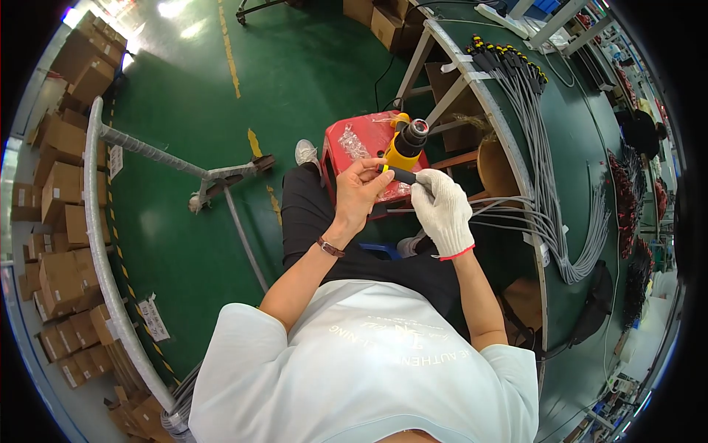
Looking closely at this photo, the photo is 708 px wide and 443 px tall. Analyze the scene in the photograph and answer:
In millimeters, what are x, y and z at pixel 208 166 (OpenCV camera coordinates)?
(-857, -379, 1197)

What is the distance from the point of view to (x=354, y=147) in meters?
0.614

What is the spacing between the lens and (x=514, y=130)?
13.58 inches

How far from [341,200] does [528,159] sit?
401 millimetres

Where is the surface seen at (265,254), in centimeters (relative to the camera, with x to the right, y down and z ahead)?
(-39.7, 13.5, 108.3)

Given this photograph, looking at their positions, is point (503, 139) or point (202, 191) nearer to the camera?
point (503, 139)

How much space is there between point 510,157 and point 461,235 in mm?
224

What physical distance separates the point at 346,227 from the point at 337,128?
402mm

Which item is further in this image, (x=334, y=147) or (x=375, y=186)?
(x=334, y=147)

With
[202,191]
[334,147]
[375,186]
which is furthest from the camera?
[202,191]

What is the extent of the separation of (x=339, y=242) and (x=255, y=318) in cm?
16.7

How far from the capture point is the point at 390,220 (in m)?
1.057

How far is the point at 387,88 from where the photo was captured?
1061mm

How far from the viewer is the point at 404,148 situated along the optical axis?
0.431 meters

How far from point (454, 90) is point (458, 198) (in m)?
0.481

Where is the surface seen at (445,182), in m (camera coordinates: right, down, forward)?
(0.147, -0.065, 0.305)

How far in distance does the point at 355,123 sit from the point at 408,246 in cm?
58.3

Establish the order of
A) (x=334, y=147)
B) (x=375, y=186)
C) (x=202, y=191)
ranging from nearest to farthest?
(x=375, y=186), (x=334, y=147), (x=202, y=191)

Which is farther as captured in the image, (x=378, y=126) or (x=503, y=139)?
(x=378, y=126)

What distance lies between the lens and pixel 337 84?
1009 millimetres

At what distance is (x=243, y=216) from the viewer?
106.2cm

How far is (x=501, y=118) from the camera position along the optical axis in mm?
342

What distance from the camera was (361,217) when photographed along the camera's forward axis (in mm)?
341
